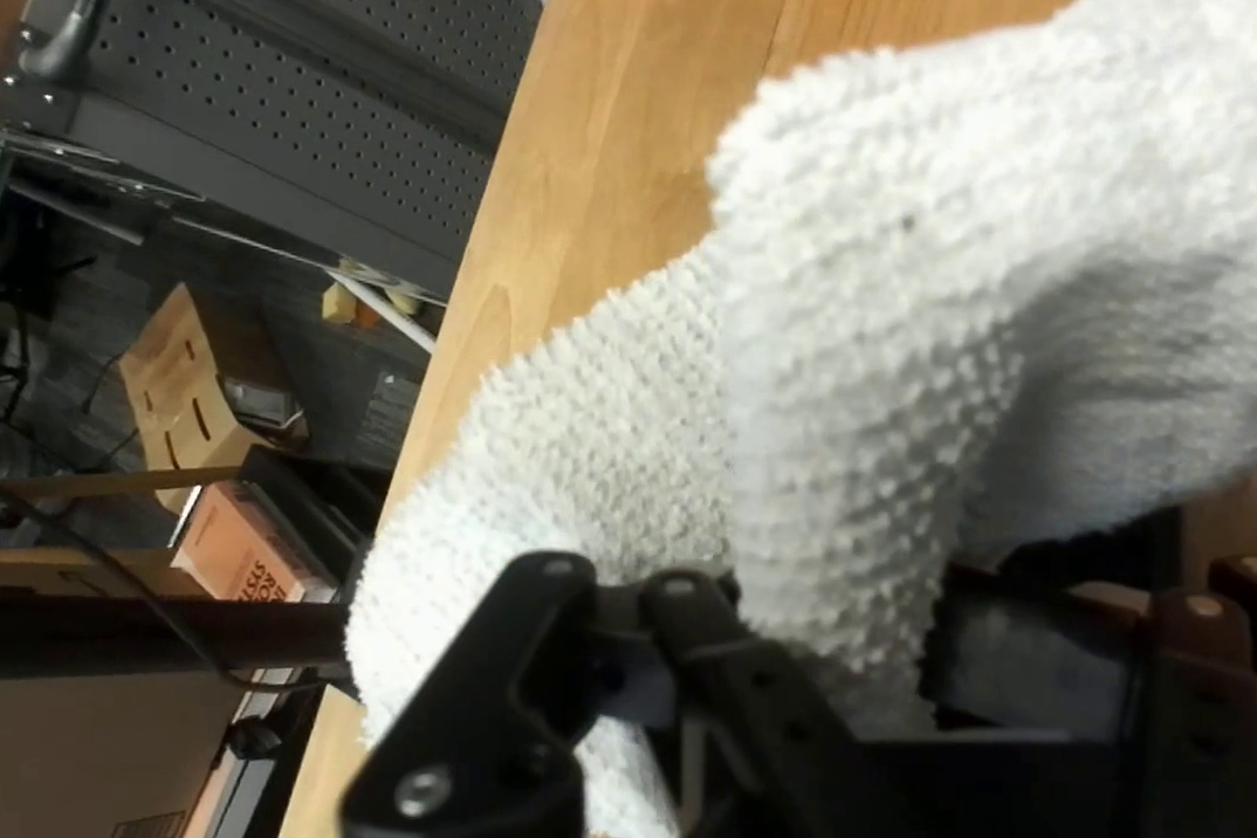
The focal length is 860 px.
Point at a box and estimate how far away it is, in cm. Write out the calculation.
Position in the image: (214, 406)
Opposite edges: (130, 401), (275, 352)
Size in pixels = √((275 − 130)² + (401 − 352)²) = 153 px
Actual size ≈ 35.8 cm
Distance = focal length × actual size ÷ size in pixels = 860 × 35.8 ÷ 153 = 201.2 cm
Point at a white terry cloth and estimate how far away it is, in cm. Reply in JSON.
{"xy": [933, 368], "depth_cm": 11.2}
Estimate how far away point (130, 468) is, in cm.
239.5
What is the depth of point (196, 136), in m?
0.902
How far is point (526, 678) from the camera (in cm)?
10.0
